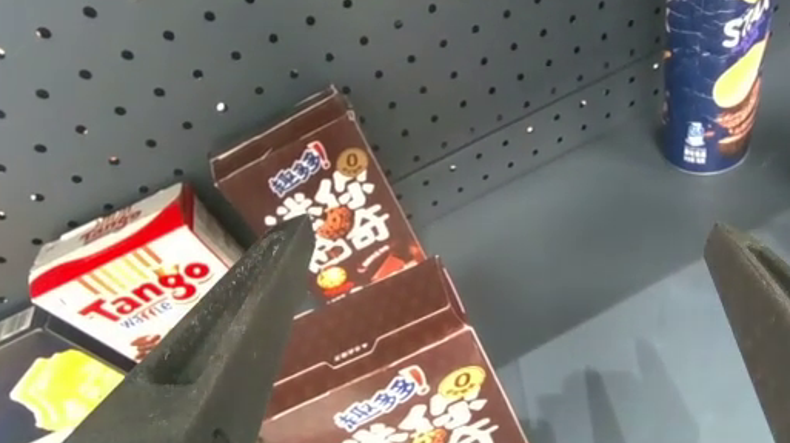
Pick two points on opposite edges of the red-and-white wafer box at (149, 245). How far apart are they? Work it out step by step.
Physical size ≈ 10.8 cm
Edges: (71, 323), (197, 198)
Apparent size = √((197 − 71)² + (323 − 198)²) = 177 px
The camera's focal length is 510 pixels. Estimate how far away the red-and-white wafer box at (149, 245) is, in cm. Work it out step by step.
Distance from the camera = focal length × physical size / apparent size = 510 × 10.8 / 177 = 31.1 cm
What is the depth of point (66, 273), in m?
0.297
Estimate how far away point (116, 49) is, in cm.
28.0
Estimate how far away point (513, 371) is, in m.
0.342
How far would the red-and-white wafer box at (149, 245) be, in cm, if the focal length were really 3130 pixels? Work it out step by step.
Distance from the camera = focal length × physical size / apparent size = 3130 × 10.8 / 177 = 191.0 cm
